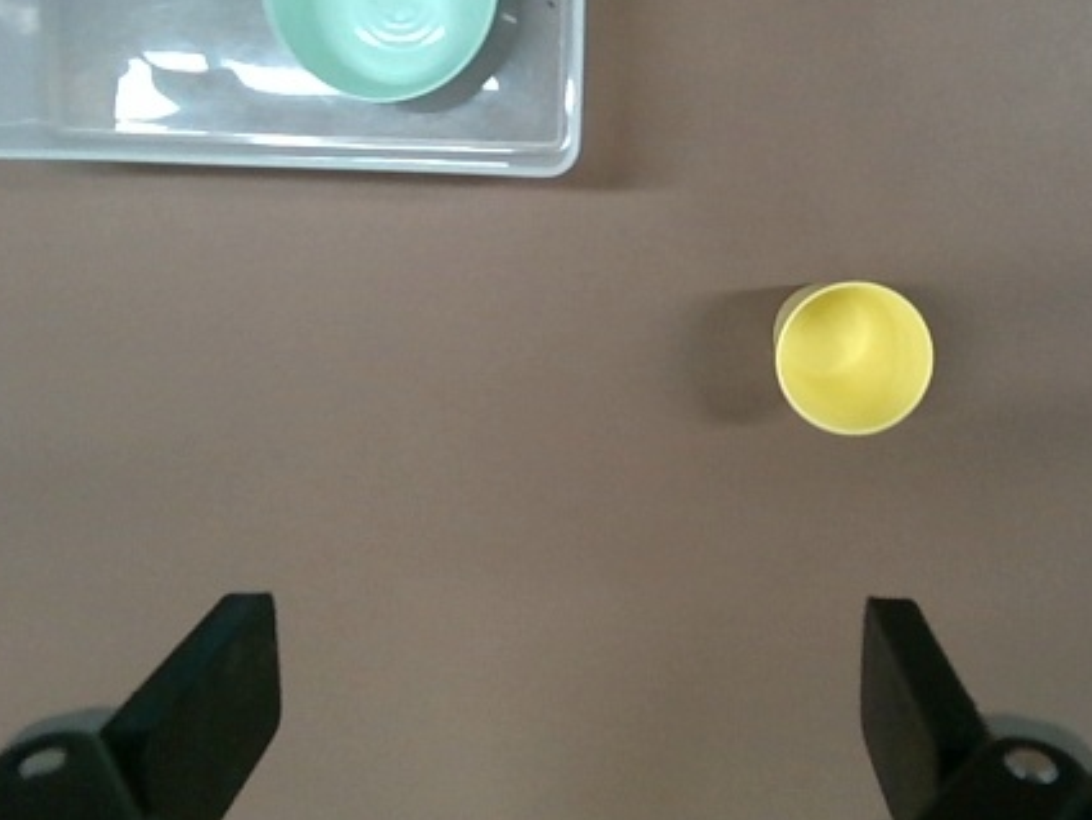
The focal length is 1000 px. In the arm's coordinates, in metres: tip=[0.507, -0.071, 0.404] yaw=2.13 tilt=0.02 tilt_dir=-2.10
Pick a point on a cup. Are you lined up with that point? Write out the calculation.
Cup: pixel (854, 356)
Going straight down, the gripper lands at: (622, 337)
Offset right in the image ≈ 0.128 m
Offset up in the image ≈ -0.009 m
Image right, in the arm's axes = (cos(yaw), sin(yaw)) = (cos(2.13), sin(2.13)) = (-0.531, 0.848)
Image up, in the arm's axes = (-sin(yaw), cos(yaw)) = (-0.848, -0.531)
Move = offset right × image right + offset up × image up = 0.128 × (-0.531, 0.848) + (-0.009) × (-0.848, -0.531) = (-0.060, 0.113) m
New position = tip + move = (0.507, -0.071) + (-0.060, 0.113) = (0.447, 0.042) m
Distance to move = √((-0.060)² + 0.113²) = 0.128 m
Lined up (within 0.02 m)? 0.128 ≥ 0.02, so no
